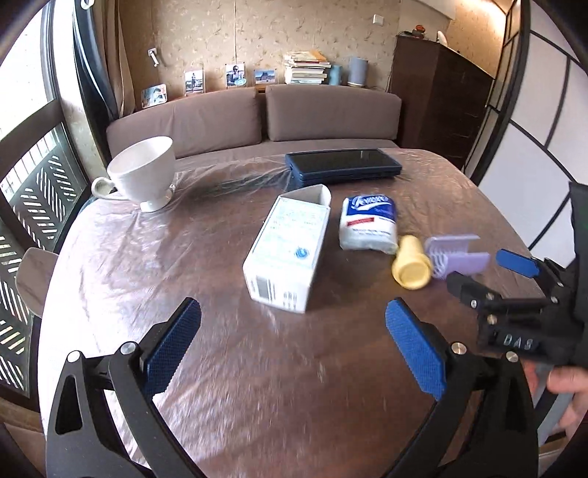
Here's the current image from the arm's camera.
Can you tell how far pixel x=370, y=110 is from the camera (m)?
1.228
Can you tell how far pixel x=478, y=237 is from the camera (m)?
0.204
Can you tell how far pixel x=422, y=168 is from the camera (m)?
0.323
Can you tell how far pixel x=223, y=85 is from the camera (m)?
1.141
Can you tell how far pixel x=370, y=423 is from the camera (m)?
0.110
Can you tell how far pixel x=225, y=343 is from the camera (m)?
0.148
